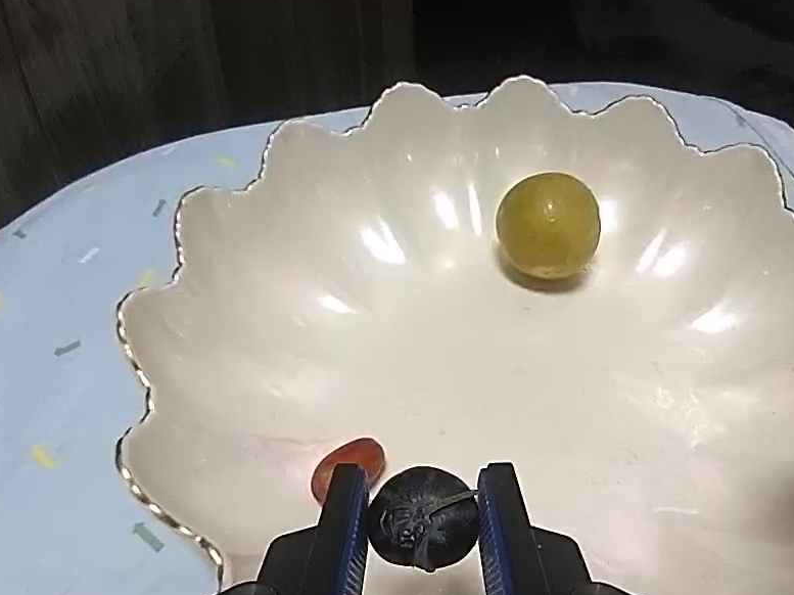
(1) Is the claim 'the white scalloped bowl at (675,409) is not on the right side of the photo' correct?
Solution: No
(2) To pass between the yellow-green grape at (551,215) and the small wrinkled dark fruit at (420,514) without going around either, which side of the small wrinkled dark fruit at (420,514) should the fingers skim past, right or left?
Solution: Right
